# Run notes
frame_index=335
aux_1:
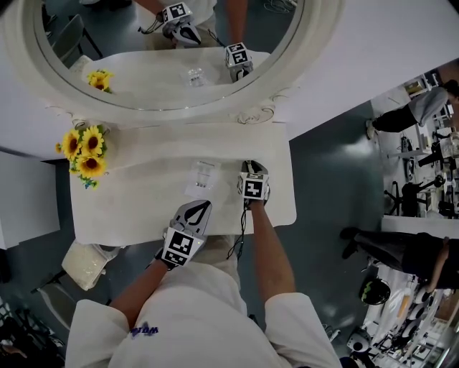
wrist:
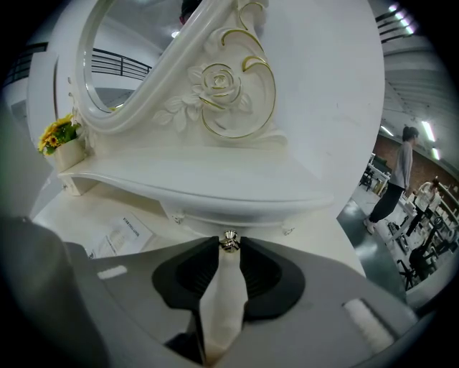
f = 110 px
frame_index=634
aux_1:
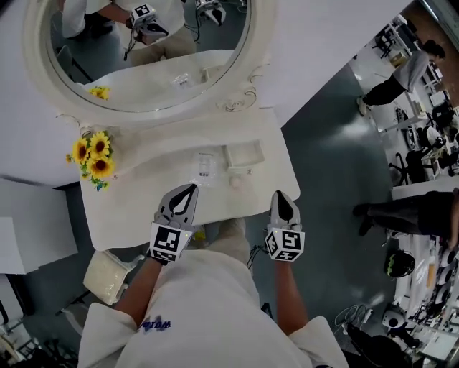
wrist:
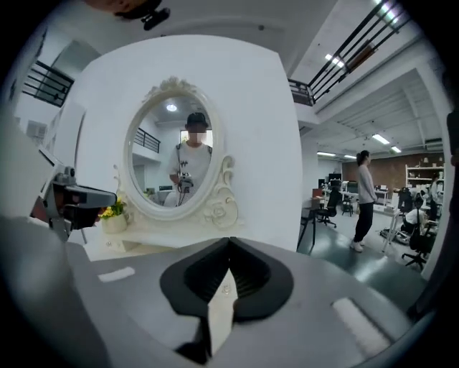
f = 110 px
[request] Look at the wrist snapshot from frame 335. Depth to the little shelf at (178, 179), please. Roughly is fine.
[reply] The little shelf at (178, 179) sits about 88 mm away.
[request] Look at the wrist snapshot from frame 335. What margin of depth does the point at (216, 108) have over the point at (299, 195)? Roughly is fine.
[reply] 63 mm more distance.
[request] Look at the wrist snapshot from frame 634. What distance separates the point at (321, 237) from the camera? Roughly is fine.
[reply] About 1536 mm from the camera.
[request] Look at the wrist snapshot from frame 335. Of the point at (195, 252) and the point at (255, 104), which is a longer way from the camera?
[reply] The point at (255, 104) lies farther out.
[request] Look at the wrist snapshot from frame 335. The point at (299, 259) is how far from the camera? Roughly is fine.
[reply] About 56 mm.
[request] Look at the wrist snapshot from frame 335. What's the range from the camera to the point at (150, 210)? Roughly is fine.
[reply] About 166 mm.
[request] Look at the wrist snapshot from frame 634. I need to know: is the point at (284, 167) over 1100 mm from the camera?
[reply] no
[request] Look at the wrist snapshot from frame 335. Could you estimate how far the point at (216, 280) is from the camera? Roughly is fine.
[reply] It's about 97 mm away.
